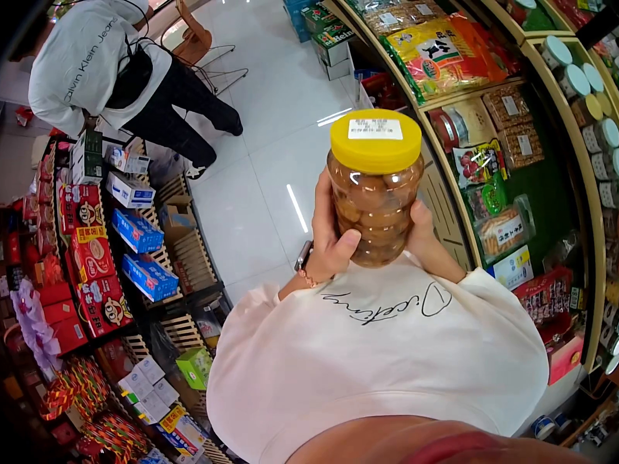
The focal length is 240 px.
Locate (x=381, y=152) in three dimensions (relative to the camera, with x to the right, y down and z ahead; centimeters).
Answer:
(4.8, -5.3, 14.7)

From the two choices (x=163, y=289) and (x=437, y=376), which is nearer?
(x=437, y=376)

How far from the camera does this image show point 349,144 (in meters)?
0.158

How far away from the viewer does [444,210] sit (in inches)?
39.68

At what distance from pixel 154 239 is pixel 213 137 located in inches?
35.57

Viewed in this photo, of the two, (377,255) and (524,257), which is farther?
(524,257)

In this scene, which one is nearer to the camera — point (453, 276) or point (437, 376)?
point (437, 376)

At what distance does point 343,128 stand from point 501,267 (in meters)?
0.938

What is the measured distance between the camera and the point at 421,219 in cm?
20.2

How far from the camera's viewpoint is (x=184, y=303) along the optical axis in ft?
4.022

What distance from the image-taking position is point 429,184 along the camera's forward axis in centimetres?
107.9

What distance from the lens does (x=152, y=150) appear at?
54.80 inches

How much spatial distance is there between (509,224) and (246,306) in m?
0.913

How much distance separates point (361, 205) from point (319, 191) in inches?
2.32

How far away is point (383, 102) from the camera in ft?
3.877

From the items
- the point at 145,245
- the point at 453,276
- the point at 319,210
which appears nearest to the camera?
the point at 319,210

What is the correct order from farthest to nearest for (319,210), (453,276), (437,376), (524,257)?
(524,257), (453,276), (319,210), (437,376)

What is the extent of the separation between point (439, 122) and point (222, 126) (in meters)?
1.273

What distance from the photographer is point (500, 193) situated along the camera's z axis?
2.208 feet

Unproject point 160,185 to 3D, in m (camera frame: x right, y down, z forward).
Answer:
(-1.206, -0.370, 1.607)

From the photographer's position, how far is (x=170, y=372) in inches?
41.93

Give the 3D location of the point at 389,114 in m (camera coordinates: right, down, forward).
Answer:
(0.063, -0.096, 0.168)

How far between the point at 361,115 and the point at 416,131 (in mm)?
46
